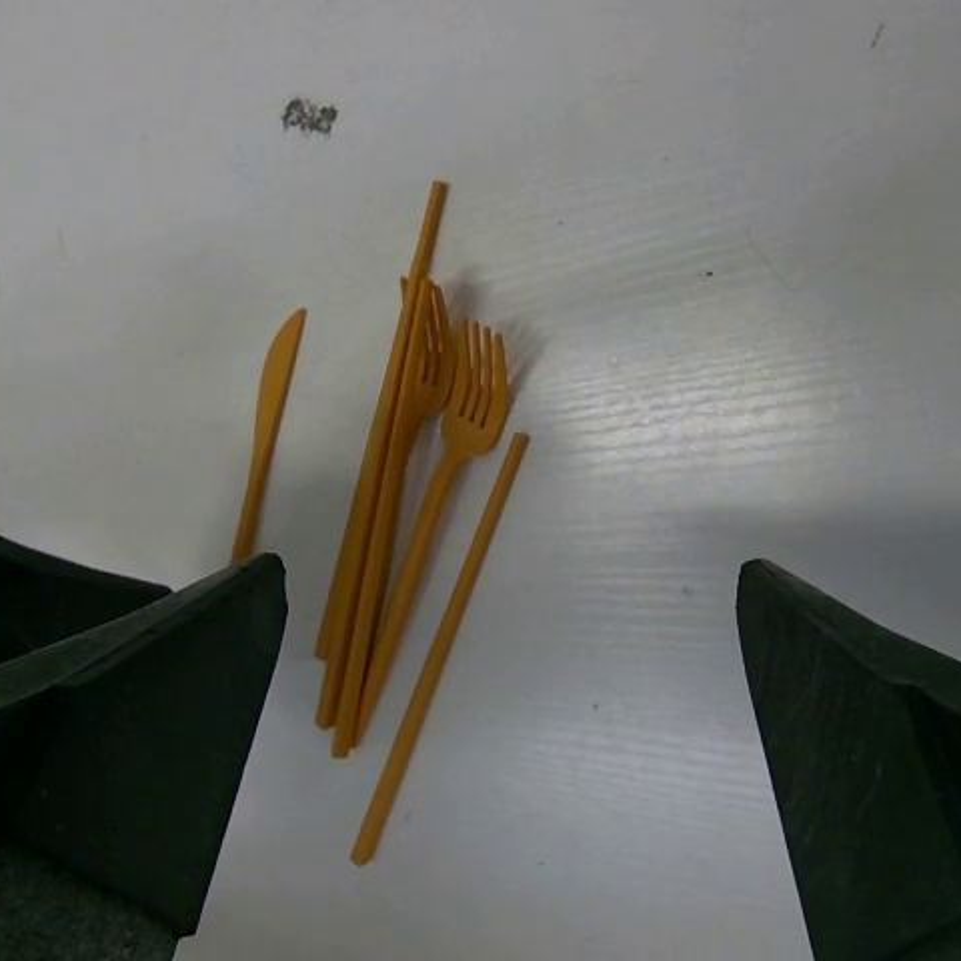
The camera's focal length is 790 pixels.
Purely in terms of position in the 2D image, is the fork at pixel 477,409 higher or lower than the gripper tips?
higher
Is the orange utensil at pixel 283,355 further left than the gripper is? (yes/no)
yes
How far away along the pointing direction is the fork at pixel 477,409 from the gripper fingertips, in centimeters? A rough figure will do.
11
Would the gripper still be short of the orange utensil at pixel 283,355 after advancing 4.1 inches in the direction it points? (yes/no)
yes
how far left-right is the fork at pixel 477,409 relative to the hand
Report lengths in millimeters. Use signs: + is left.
16
